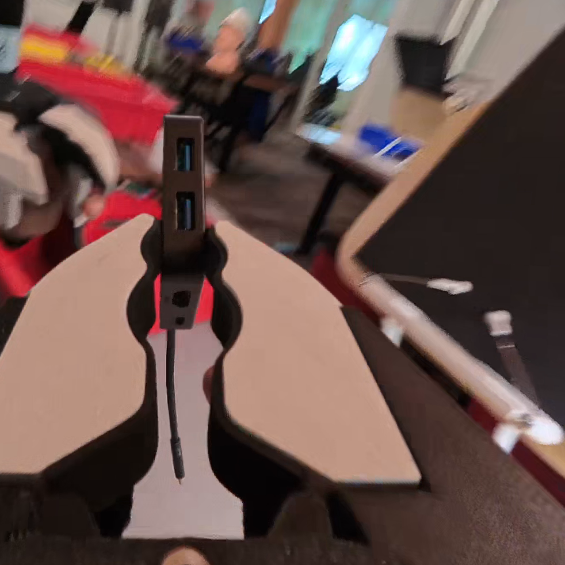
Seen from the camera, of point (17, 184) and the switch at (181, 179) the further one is point (17, 184).
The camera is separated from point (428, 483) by 7 cm.
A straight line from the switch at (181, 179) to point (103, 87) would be 124 cm long.
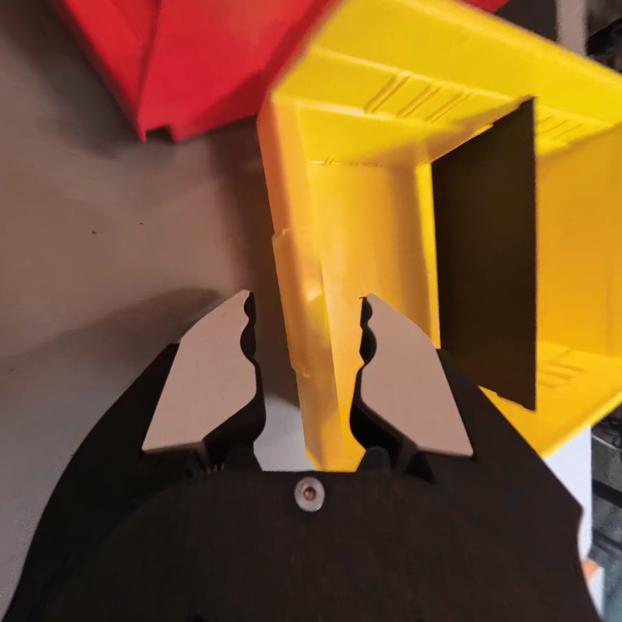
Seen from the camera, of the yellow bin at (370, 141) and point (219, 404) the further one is the yellow bin at (370, 141).
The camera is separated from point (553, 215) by 25 cm.
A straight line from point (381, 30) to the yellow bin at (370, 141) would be 7 cm long.
